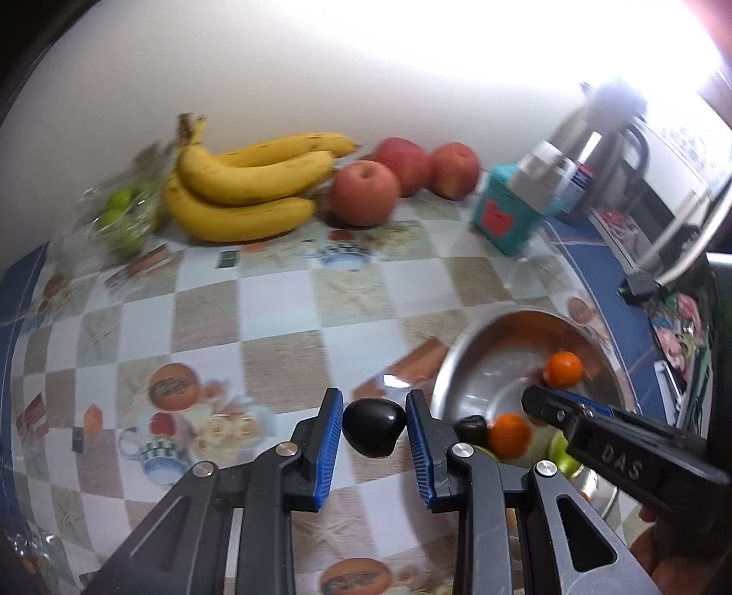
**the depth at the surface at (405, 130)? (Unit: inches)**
About 12.6in from the camera.

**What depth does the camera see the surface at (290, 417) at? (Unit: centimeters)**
19.0cm or so.

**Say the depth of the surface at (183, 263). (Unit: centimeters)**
About 23.5cm from the camera.

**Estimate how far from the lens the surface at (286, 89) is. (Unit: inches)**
That's 9.4in.

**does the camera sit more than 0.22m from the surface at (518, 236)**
Yes

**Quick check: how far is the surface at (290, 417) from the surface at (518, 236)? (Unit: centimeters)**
They're about 29.9cm apart.

